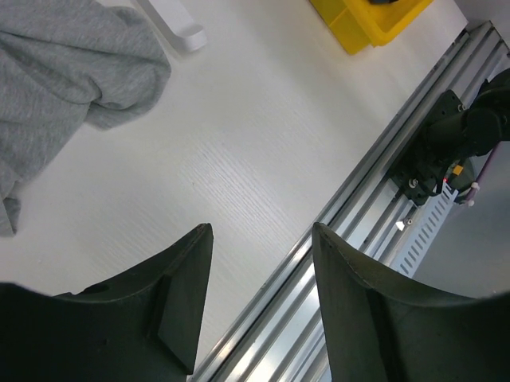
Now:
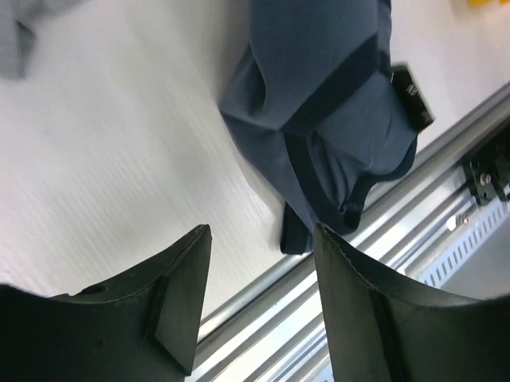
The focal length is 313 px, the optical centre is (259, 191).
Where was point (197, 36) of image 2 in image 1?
[132, 159]
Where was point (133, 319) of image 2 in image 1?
on the gripper
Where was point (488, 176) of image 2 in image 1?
[414, 180]
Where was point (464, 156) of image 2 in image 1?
[389, 169]
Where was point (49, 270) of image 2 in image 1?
hidden
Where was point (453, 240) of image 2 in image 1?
[405, 242]
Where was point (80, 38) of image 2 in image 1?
[49, 190]
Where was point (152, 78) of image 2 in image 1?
[106, 199]
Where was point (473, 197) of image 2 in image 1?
[410, 200]
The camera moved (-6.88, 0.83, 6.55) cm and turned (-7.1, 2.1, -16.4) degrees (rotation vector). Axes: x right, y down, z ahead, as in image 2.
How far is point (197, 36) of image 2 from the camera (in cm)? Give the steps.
In image 1: (132, 159)
Lens distortion: small
With the camera's turn undone = (132, 159) rotated by (7.1, -2.1, 16.4) degrees = (135, 81)
Shift in x = 135 - 197 = -62 px
Pixels from centre = 135 - 259 = -124 px
Depth = (focal length * move right - pixels from centre * move ahead) / shift = (313 * (-6.88) - (-124) * 6.55) / (-62) = (-2153.44 - (-812.2)) / (-62) = -1341.24 / (-62) = 21.6 cm
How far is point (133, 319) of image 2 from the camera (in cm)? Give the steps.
In image 1: it moves with the camera, so can't triangulate
Estimated depth ~ 6.3 cm
